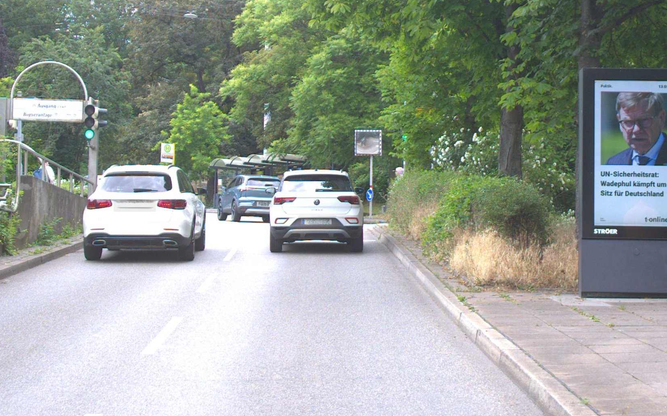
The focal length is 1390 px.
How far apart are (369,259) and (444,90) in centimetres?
1078

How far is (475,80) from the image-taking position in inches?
1248

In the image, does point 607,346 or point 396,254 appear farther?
point 396,254

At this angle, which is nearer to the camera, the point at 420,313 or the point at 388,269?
the point at 420,313

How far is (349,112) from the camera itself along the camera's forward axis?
185 ft

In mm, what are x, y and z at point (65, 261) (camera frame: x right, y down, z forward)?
(-4546, 897, 23570)

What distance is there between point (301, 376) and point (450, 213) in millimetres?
12258

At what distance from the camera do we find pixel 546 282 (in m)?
16.8

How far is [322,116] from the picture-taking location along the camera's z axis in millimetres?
58112

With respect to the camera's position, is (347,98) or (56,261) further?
(347,98)

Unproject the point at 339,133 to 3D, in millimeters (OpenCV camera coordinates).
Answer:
(233, -2932, 54650)

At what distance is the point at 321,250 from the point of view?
26802 mm

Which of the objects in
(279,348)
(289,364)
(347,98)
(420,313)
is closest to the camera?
(289,364)

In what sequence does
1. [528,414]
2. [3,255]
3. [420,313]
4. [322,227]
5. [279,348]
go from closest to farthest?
[528,414] → [279,348] → [420,313] → [3,255] → [322,227]

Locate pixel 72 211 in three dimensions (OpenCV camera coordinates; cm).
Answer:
(-509, 6, 2711)

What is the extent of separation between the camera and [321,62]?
55.1 m

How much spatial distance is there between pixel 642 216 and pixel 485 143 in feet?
52.4

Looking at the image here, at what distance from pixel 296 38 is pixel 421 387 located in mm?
46226

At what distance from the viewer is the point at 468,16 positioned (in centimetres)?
2232

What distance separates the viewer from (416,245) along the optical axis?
26.2 meters

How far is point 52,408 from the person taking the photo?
9270mm

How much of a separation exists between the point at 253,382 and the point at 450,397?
5.02ft

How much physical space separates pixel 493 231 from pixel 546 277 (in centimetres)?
258
